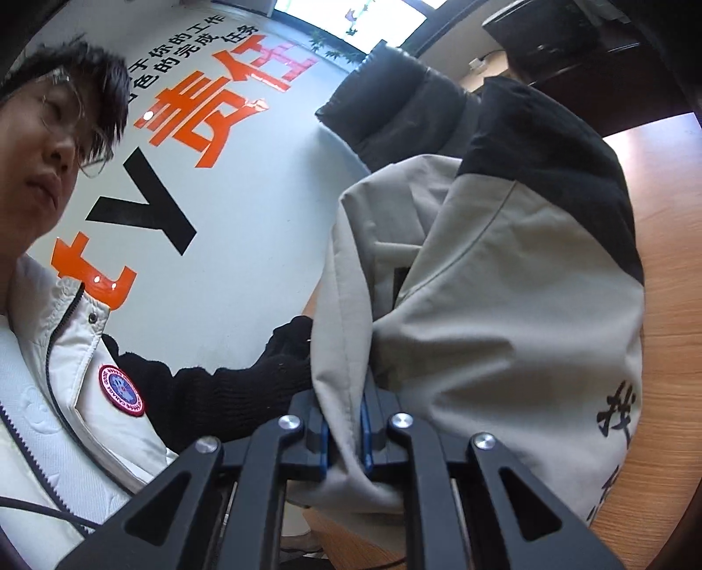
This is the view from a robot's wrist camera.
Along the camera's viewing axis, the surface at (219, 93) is 38.4 in out.
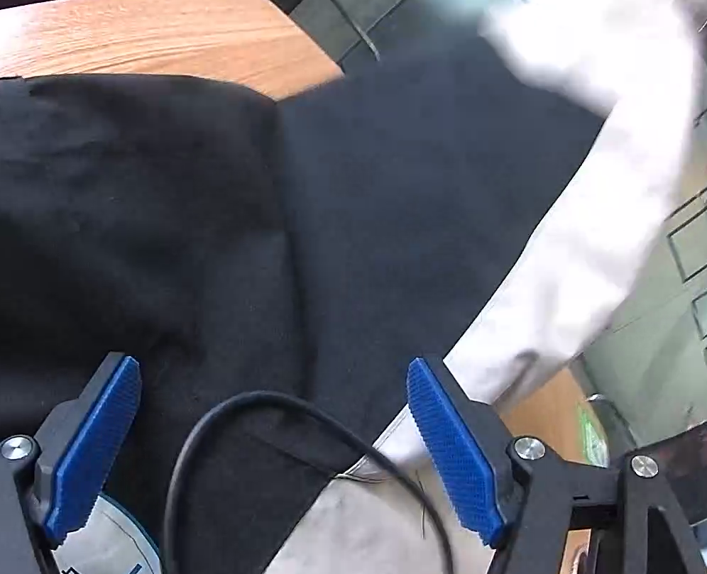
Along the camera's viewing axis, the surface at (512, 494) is 2.8 in out.
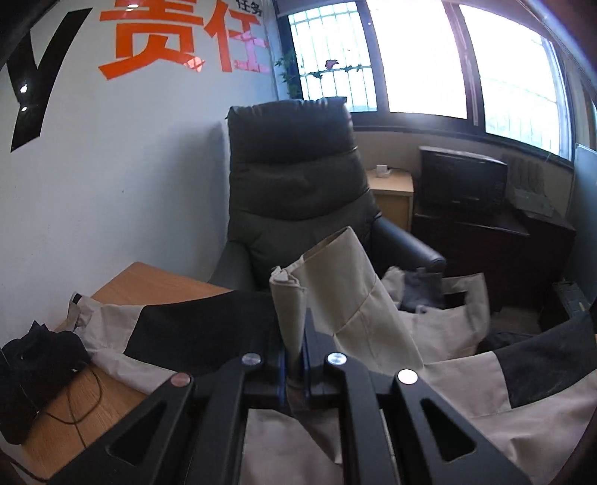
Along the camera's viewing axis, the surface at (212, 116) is 35.9 in out.
